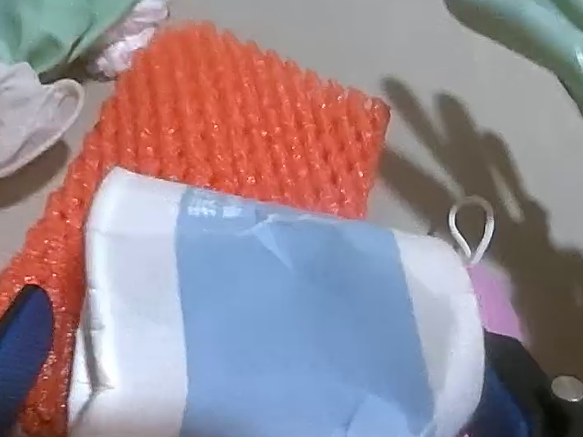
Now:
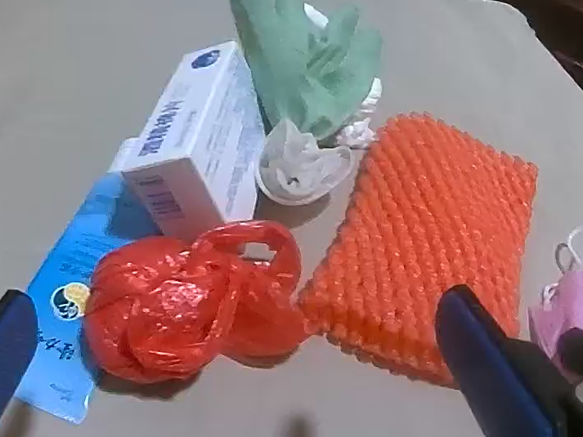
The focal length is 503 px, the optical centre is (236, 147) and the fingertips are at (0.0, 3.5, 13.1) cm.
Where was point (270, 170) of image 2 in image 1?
out of view
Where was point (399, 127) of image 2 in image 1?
[161, 46]
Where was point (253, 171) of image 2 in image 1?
out of view
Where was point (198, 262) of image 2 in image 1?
out of view
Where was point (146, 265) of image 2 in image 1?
out of view
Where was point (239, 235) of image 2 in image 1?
out of view
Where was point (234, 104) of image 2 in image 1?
out of view
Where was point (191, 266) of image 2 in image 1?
out of view
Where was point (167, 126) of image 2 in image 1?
out of view
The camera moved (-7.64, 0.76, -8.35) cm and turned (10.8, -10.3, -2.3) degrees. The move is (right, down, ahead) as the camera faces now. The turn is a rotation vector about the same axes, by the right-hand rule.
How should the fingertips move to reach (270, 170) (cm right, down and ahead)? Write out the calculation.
Match in image 1: out of view, so can't triangulate
Depth by eye ~ 23.3 cm
Right of the camera = (x - centre x) * depth / focal length = (270 - 236) * 23.3 / 503 = 1.6 cm
Down from the camera = (y - centre y) * depth / focal length = (170 - 147) * 23.3 / 503 = 1.1 cm
From the fingertips = (right, down, depth) - fingertips = (1.6, 1.1, 23.3) - (0.0, 3.5, 13.1) = (1.6, -2.4, 10.2) cm
Would the fingertips close on that exact spot? no
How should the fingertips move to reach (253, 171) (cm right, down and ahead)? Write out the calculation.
Match in image 1: out of view, so can't triangulate
Depth by eye ~ 23.8 cm
Right of the camera = (x - centre x) * depth / focal length = (253 - 236) * 23.8 / 503 = 0.8 cm
Down from the camera = (y - centre y) * depth / focal length = (171 - 147) * 23.8 / 503 = 1.1 cm
From the fingertips = (right, down, depth) - fingertips = (0.8, 1.1, 23.8) - (0.0, 3.5, 13.1) = (0.8, -2.4, 10.7) cm
Would the fingertips close on that exact spot? no
